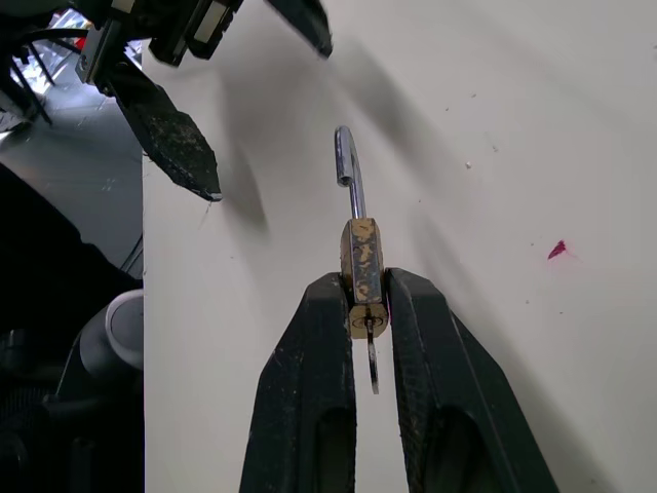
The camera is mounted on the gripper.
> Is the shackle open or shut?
The shackle is open.
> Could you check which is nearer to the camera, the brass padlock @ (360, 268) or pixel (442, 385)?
pixel (442, 385)
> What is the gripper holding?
A small brass padlock.
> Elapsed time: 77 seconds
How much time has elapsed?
77 seconds.
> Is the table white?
Yes, it's white.
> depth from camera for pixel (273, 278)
6.7 in
